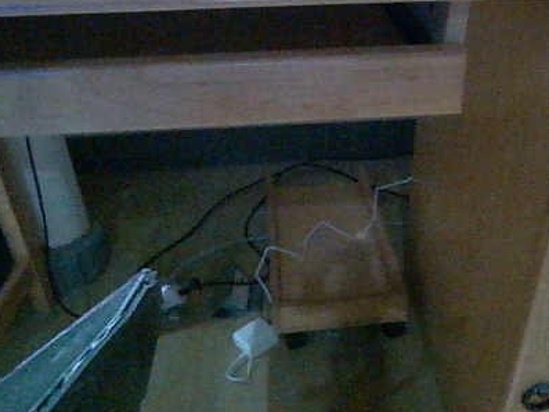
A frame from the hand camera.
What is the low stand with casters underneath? The wooden desk
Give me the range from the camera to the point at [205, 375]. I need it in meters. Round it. 1.05
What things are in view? A wooden desk with a low wheeled stand under it, black and white cables, a white adapter-like block, a pale column-shaped object and a flat panel with a pale, rough edge.
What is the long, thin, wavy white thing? A white cable
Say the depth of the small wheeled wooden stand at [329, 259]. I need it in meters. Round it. 1.17
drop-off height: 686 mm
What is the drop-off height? The drop-off height is 686 mm.
